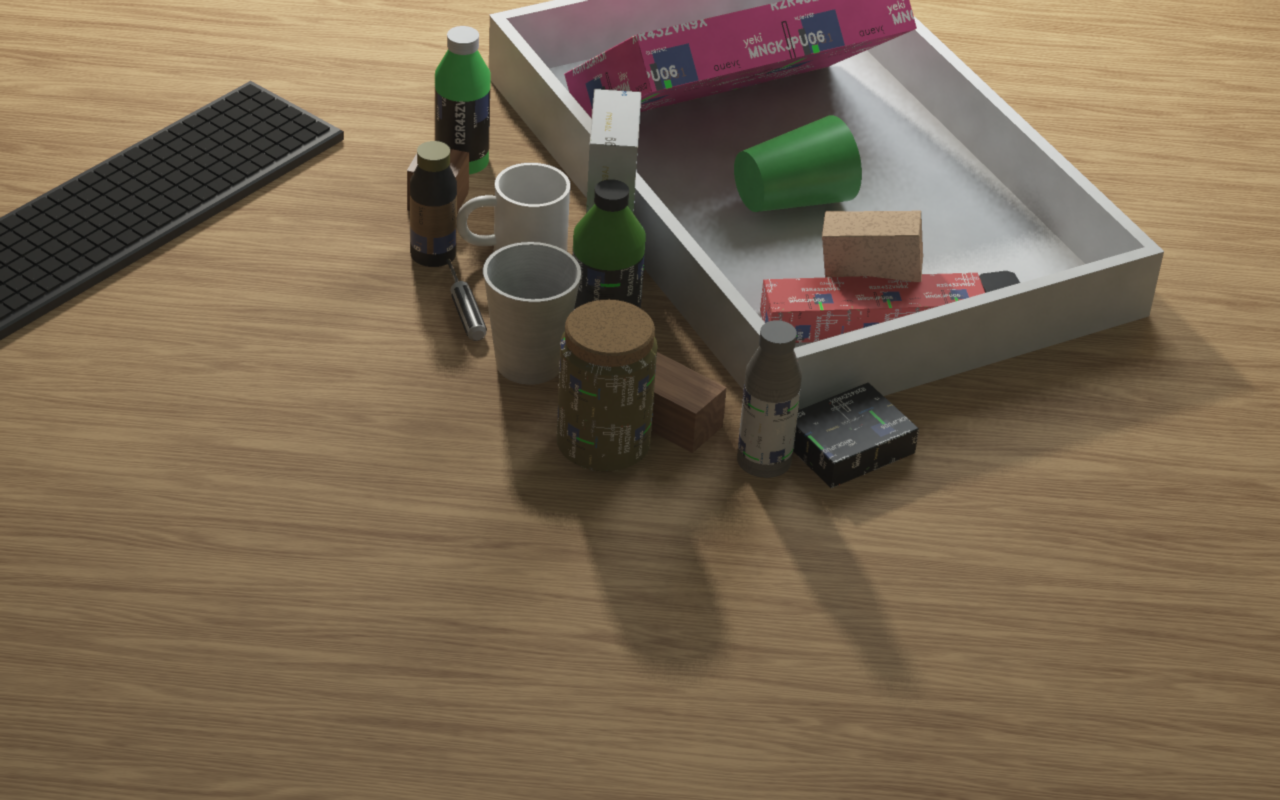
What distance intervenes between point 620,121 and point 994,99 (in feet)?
1.462

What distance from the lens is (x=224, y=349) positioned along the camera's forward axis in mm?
2296

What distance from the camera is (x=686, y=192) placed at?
251.1cm

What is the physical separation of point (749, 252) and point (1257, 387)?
0.483 m

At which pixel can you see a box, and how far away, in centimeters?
(739,49), 244.4 centimeters

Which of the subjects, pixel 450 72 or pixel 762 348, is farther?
pixel 450 72

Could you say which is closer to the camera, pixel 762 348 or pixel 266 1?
pixel 762 348

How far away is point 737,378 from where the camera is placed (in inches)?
90.36

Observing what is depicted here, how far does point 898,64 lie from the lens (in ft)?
8.770

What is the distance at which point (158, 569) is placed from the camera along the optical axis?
6.822 feet

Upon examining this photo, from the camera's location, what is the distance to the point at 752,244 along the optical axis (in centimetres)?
245.2

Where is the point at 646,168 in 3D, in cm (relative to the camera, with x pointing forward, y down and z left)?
(253.8, -22.7, -0.6)

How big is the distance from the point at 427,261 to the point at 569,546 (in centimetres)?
39.6

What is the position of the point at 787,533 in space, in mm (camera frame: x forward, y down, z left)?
(2151, 111, -123)

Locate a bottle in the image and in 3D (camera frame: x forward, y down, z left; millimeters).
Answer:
(770, 403), at (2149, 3, -108)

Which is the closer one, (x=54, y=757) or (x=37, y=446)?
(x=54, y=757)

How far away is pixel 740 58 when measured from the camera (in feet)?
8.018

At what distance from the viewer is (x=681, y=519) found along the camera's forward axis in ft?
7.077

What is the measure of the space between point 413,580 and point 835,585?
34.2cm
